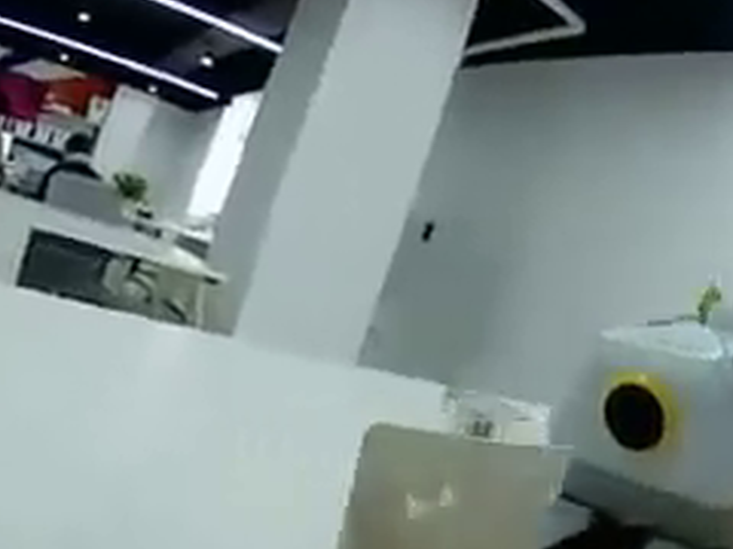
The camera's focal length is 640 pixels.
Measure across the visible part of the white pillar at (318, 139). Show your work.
True size ≈ 83.6 cm
Opposite edges: (258, 119), (419, 175)
Size in pixels = √((419 − 258)² + (175 − 119)²) = 170 px
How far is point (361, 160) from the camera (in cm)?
289.1
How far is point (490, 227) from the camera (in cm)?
337.5
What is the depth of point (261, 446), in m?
0.646
